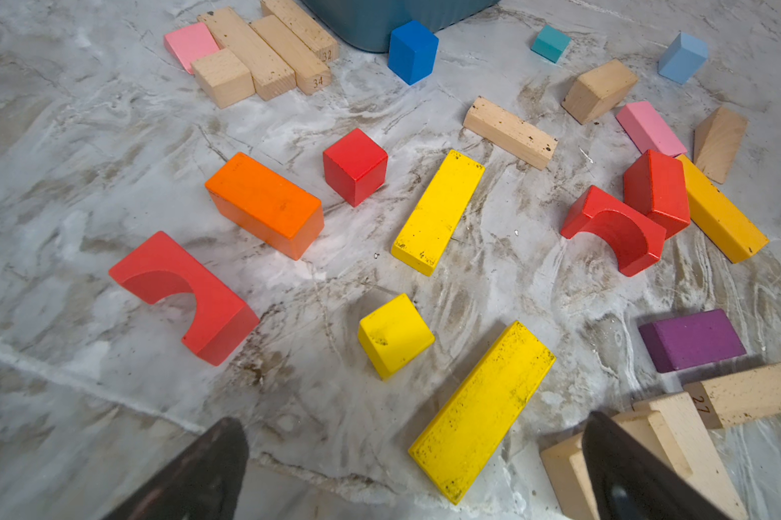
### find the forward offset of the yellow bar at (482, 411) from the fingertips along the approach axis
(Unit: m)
Close to 0.051 metres.

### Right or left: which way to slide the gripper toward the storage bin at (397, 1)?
Left, as far as I can tell.

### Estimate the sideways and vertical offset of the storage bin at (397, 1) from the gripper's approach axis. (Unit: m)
You'd move 0.013 metres to the left and 0.123 metres up.

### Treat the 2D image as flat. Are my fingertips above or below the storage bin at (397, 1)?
In the 2D image, the fingertips are below the storage bin at (397, 1).

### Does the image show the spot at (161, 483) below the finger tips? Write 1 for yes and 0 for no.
1.

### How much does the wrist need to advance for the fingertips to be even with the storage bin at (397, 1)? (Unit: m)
Approx. 0.241 metres.

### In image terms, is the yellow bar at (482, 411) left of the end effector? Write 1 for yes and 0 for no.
0

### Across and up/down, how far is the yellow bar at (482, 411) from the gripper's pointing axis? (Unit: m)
In the gripper's frame, pointing the fingers straight at the yellow bar at (482, 411) calls for a shift of 0.034 metres to the right and 0.059 metres down.

